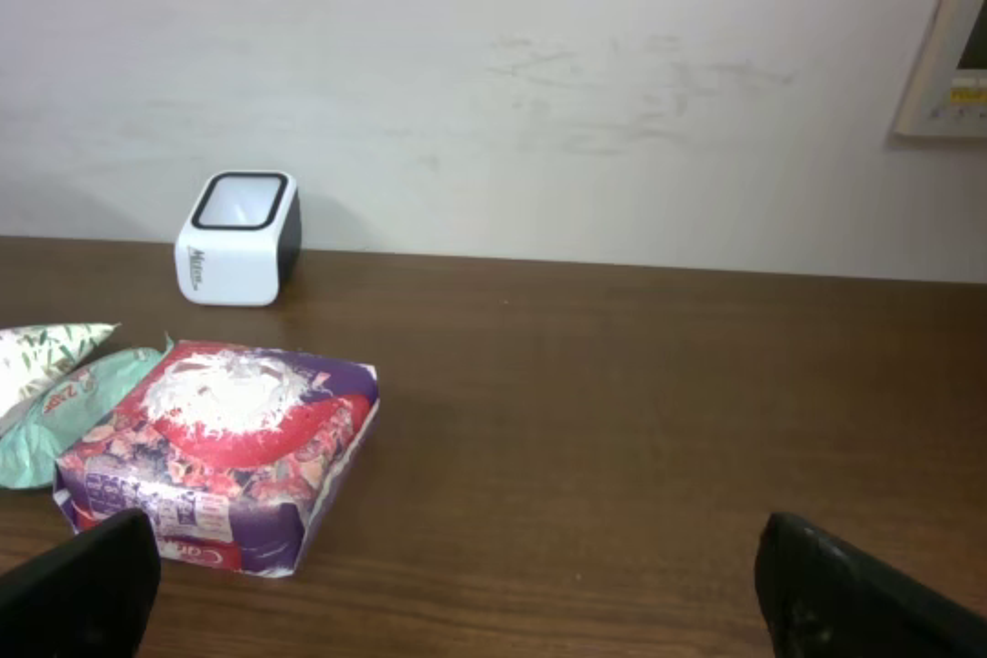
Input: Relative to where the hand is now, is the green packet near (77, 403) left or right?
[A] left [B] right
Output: [A] left
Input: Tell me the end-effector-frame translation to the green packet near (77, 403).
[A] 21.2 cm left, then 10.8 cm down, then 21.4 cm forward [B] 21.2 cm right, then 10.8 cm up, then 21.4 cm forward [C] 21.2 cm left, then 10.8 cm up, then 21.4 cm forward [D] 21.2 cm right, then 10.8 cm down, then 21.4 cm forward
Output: [A] 21.2 cm left, then 10.8 cm down, then 21.4 cm forward
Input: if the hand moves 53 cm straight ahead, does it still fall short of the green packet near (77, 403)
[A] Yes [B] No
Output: [B] No
